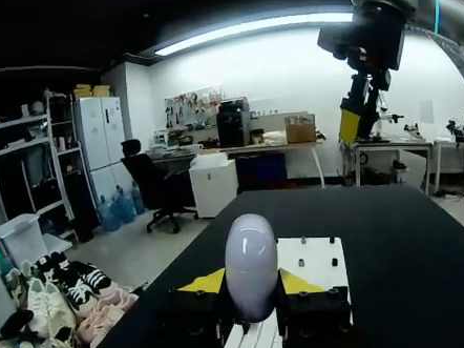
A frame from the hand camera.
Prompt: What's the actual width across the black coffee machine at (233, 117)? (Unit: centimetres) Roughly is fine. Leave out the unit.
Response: 43

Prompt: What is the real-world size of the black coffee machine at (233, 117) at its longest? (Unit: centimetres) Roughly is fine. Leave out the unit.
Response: 65

